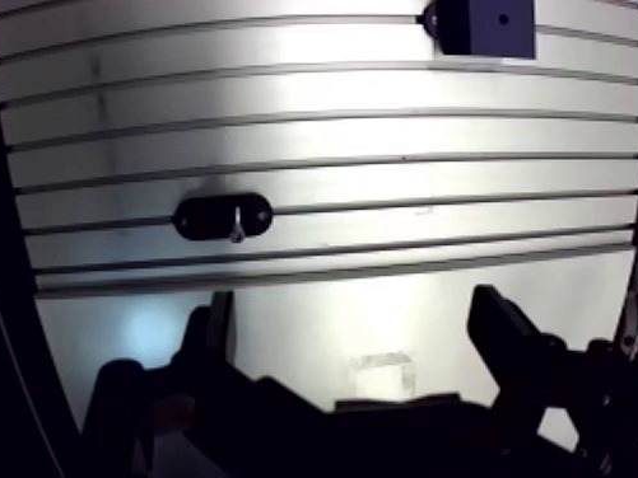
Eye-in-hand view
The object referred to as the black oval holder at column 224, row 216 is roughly 0.11 m long.
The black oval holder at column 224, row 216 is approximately 0.05 m in width.
